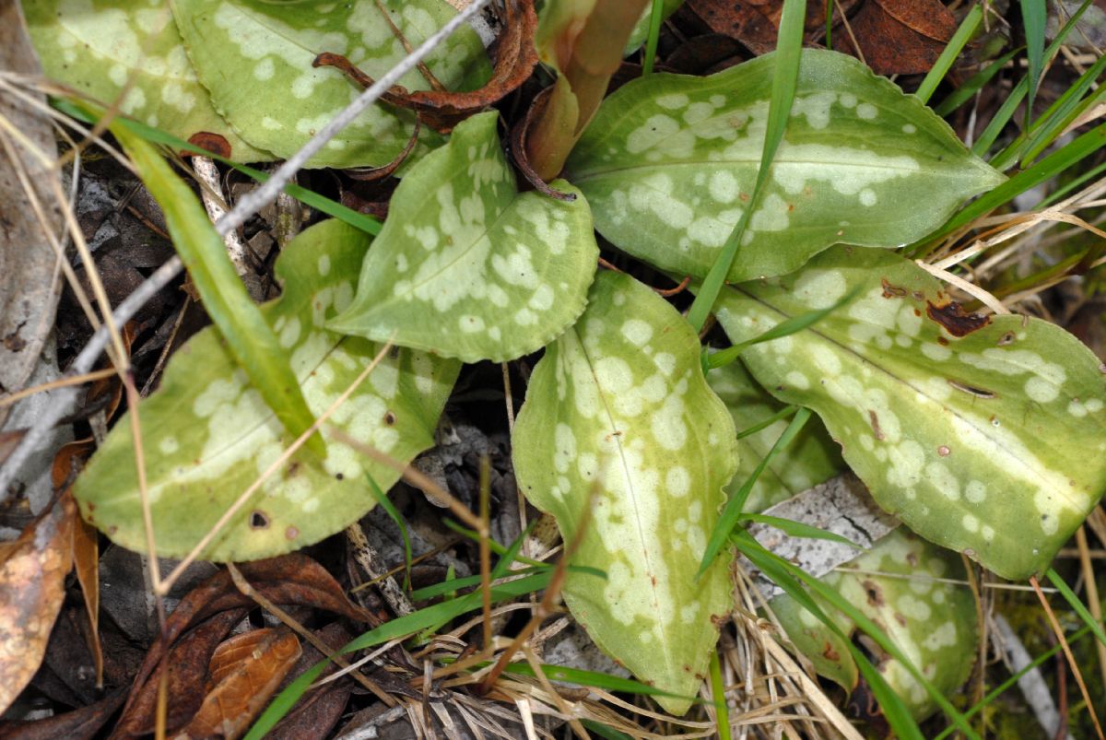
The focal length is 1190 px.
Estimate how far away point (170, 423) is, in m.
0.181
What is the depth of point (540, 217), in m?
0.214
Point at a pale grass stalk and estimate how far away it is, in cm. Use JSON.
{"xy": [270, 470], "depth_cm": 18.6}
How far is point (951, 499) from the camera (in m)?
0.223
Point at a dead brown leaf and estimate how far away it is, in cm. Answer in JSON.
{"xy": [222, 602], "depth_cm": 20.7}
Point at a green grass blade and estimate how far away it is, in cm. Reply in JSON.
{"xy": [221, 288], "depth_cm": 17.6}
